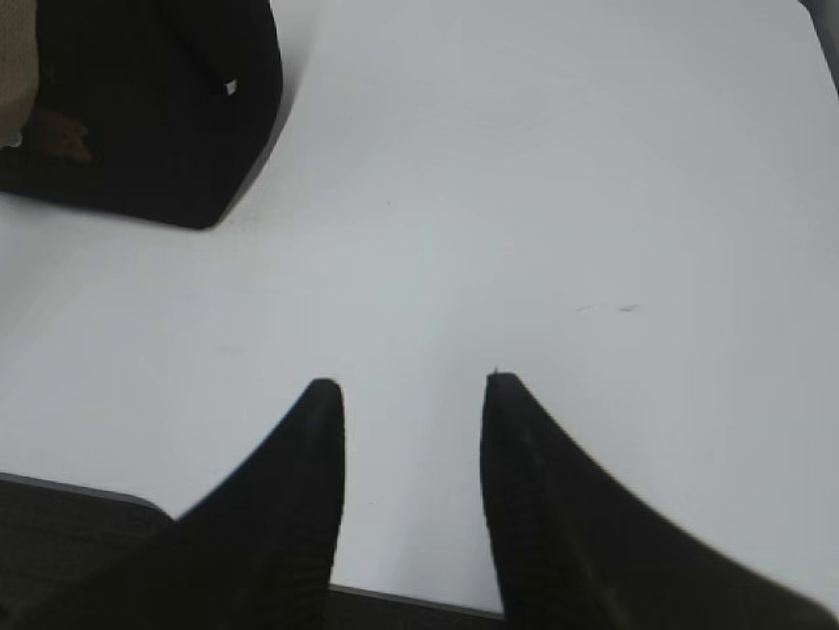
hand lateral shift for the black bag at (159, 106): Left: 14.6 centimetres.
forward fingertip travel left to the black bag at (159, 106): 29.9 centimetres.
the black bag at (159, 106) height off gripper centerline, wrist view: Up: 1.4 centimetres.
